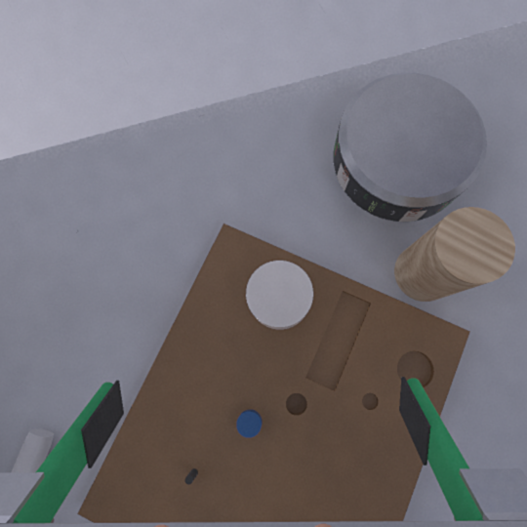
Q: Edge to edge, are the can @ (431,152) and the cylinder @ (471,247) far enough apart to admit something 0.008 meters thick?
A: Yes.
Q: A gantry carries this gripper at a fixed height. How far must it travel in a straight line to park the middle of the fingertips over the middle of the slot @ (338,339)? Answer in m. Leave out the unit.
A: 0.046
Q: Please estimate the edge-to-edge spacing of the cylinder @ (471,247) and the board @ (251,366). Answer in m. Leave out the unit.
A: 0.006
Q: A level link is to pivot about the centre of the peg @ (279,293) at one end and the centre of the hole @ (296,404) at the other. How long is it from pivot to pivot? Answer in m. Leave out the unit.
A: 0.059
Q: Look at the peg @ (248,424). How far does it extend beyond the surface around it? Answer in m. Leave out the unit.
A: 0.008
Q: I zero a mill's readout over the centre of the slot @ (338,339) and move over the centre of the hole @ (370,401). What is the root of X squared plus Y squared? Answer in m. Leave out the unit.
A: 0.037
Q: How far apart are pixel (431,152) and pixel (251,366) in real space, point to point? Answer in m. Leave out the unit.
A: 0.157
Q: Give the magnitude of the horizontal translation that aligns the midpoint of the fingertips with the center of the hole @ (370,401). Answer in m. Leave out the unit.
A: 0.058
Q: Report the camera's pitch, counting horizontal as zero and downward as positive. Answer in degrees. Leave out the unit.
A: 78
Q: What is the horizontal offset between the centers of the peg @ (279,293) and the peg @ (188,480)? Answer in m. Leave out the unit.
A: 0.104
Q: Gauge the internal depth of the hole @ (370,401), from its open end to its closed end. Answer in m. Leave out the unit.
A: 0.004
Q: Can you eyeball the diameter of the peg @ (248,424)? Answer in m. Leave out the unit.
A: 0.013
